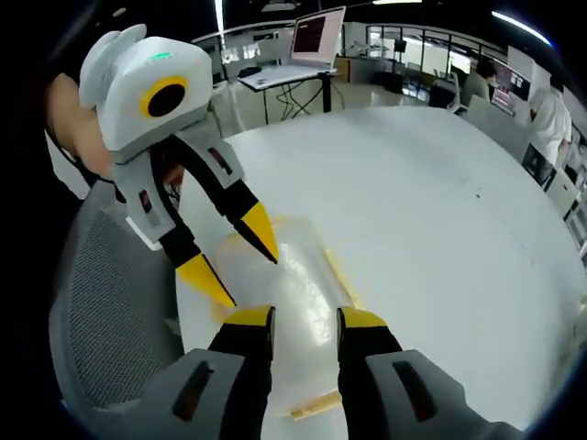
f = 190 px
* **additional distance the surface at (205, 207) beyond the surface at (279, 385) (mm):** 177
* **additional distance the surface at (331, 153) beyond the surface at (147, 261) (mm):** 166
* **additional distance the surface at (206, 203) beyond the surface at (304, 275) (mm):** 101
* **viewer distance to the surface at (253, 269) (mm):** 250
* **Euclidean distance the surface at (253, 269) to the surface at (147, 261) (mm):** 186
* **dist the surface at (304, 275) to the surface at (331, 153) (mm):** 281
